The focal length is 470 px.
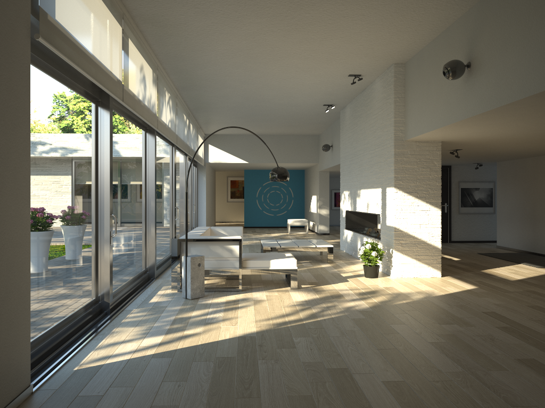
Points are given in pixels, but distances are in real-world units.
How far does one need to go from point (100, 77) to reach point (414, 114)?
4.08 meters

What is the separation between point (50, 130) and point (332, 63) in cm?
427

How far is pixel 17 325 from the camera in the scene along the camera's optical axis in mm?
2580

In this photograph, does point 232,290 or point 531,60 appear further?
point 232,290

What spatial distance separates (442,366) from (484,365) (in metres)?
0.30

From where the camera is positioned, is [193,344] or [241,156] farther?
[241,156]

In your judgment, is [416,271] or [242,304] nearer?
[242,304]

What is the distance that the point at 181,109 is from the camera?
9059 mm

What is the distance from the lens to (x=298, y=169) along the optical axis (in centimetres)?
1772

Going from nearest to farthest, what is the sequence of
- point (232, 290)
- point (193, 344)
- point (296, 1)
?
point (193, 344)
point (296, 1)
point (232, 290)

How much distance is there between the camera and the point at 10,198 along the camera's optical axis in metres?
2.50

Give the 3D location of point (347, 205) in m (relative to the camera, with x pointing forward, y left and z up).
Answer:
(9.64, -1.54, -0.15)

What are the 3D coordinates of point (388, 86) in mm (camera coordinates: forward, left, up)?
(6936, -1701, 1643)

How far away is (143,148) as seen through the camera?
6.45m

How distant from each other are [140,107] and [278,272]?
101 inches

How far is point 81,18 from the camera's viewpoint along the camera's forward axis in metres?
3.51

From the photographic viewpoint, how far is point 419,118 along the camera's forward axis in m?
6.13

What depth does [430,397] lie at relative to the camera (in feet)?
8.81

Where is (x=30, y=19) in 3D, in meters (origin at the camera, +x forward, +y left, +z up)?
(2.73, 1.40, 1.03)

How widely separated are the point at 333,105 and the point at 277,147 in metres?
4.74

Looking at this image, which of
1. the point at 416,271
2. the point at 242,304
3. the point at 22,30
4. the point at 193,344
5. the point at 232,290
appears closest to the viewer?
the point at 22,30

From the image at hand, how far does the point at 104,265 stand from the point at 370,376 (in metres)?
2.86

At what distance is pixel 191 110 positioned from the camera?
10.3 m
